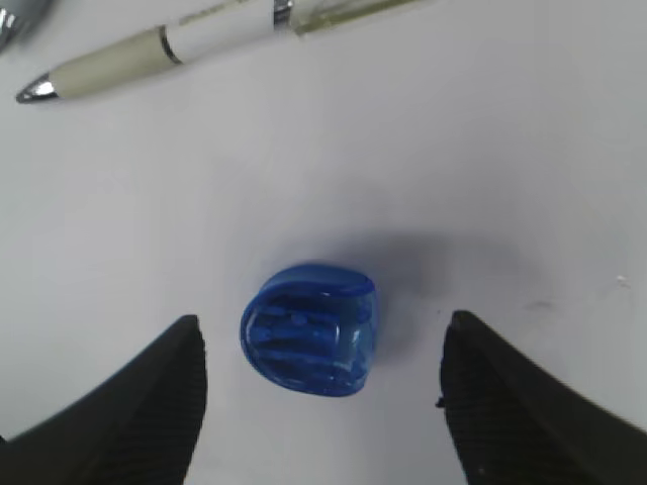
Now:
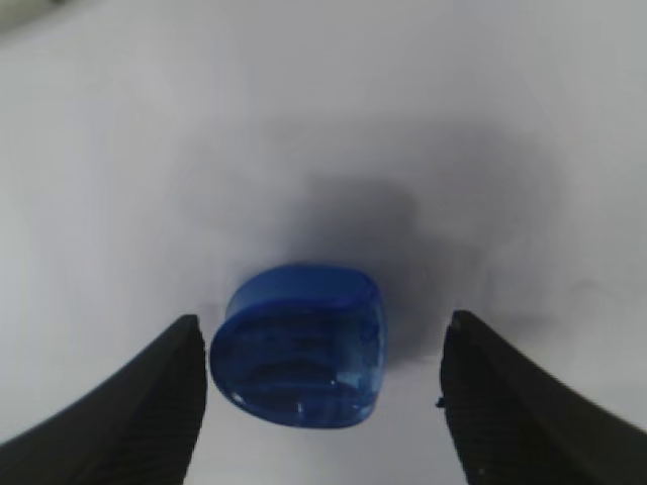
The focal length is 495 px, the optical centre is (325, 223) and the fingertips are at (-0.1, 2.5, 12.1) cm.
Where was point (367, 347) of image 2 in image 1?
[362, 329]
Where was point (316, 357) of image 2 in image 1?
[323, 335]
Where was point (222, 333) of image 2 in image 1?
[252, 306]
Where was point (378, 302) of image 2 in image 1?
[373, 296]
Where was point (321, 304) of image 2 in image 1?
[328, 288]
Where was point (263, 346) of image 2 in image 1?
[283, 320]
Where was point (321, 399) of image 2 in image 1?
[324, 371]
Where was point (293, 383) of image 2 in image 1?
[303, 355]
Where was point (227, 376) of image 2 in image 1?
[254, 343]
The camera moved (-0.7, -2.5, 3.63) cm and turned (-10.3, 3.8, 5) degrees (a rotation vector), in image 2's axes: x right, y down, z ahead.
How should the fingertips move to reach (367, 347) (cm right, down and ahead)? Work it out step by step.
Match in image 1: (362, 329)
Lens distortion: small
Corrected for the turn = (362, 329) rotated by (10.3, -3.8, -5) degrees = (334, 236)
Shift in y = 236 − 347 = -111 px
Pixels from centre = 236 − 223 = 13 px
Depth = (focal length × move down − pixels from centre × move ahead) / shift = (495 × (-2.5) − 13 × 3.63) / (-111) = (-1237.5 − 47.19) / (-111) = -1284.69 / (-111) = 11.6 cm
Right of the camera = (x − centre x) × depth / focal length = (367 − 325) × 11.6 / 495 = 1.0 cm
Down from the camera = (y − centre y) × depth / focal length = (347 − 223) × 11.6 / 495 = 2.9 cm
From the fingertips = (right, down, depth) − fingertips = (1.0, 2.9, 11.6) − (-0.1, 2.5, 12.1) = (1.1, 0.4, -0.5) cm
Between the fingers? yes
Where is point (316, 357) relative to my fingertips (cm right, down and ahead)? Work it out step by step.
Match in image 1: (323, 335)
Lens distortion: small
Corrected for the turn = (323, 335) rotated by (10.3, -3.8, -5) degrees = (296, 246)
Shift in y = 246 − 357 = -111 px
Pixels from centre = 246 − 223 = 23 px
Depth = (focal length × move down − pixels from centre × move ahead) / shift = (495 × (-2.5) − 23 × 3.63) / (-111) = (-1237.5 − 83.49) / (-111) = -1320.99 / (-111) = 11.9 cm
Right of the camera = (x − centre x) × depth / focal length = (316 − 325) × 11.9 / 495 = -0.2 cm
Down from the camera = (y − centre y) × depth / focal length = (357 − 223) × 11.9 / 495 = 3.2 cm
From the fingertips = (right, down, depth) − fingertips = (-0.2, 3.2, 11.9) − (-0.1, 2.5, 12.1) = (-0.1, 0.7, -0.2) cm
Between the fingers? yes
